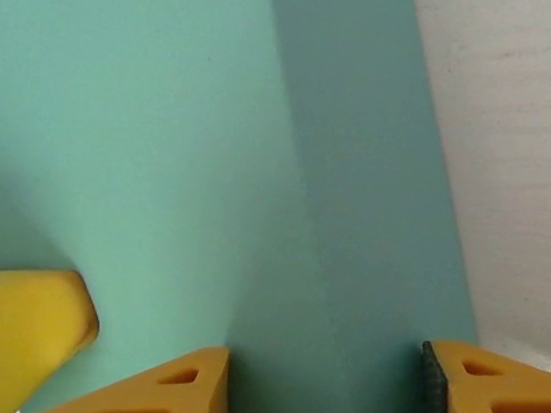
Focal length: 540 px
Operator: Give the 3D distance separating pixel (x=347, y=47) and pixel (x=47, y=10). Report lengths in centimetres. Reply in plain English.
Robot: As the crow flies, pixel (x=347, y=47) to pixel (x=47, y=10) is 6 cm.
Operator: Distance from camera: which is greater, pixel (x=84, y=386) or pixel (x=460, y=375)? Reply in plain English.
Robot: Between pixel (x=84, y=386) and pixel (x=460, y=375), the greater distance from the camera belongs to pixel (x=84, y=386).
Operator: How far off is pixel (x=381, y=207) from whoever took this picture? Report lengths in centimetres. Reply in plain English.
Robot: Relative to the camera, pixel (x=381, y=207) sits at a depth of 8 cm.
Operator: Camera-wise, pixel (x=347, y=47) or pixel (x=47, y=10), which is closer? Reply in plain English.
Robot: Comparing pixel (x=347, y=47) with pixel (x=47, y=10), the nearer to the camera is pixel (x=347, y=47).
Operator: Compute the depth of pixel (x=361, y=42) in camera coordinates. Report lengths in centimetres. Reply in plain English.
Robot: The distance between the lens and pixel (x=361, y=42) is 8 cm.
Operator: How much distance separates the camera from pixel (x=345, y=95)? Report lengths in centimetres. Reply in plain English.
Robot: The distance from the camera to pixel (x=345, y=95) is 8 cm.
Operator: Q: distance between pixel (x=84, y=386) and pixel (x=361, y=42)? Report lengths in centimetres. Reply in plain English.
Robot: A straight line from pixel (x=84, y=386) to pixel (x=361, y=42) would be 10 cm long.
